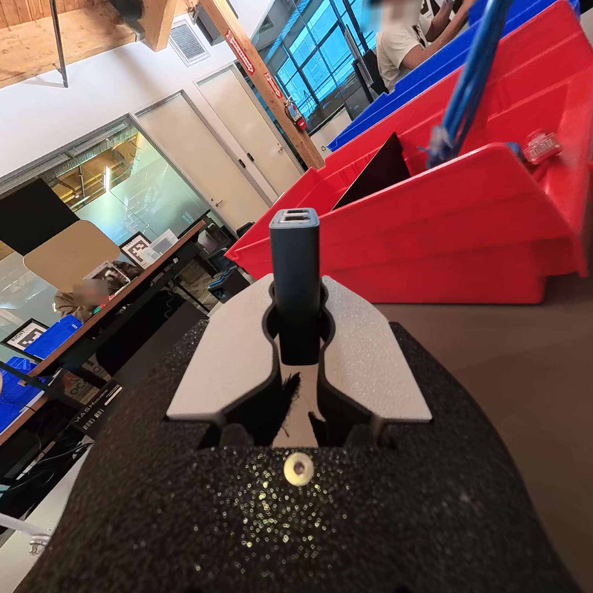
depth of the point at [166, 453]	5.5 centimeters
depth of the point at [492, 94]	22.3 centimeters
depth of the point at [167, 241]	184.2 centimeters
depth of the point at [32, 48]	270.4 centimeters
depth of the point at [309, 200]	38.7 centimeters
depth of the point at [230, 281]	47.3 centimeters
